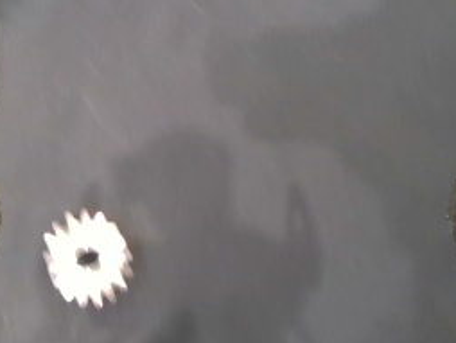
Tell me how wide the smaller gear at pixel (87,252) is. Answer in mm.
41 millimetres
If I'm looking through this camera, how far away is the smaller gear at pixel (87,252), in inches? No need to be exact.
12 inches
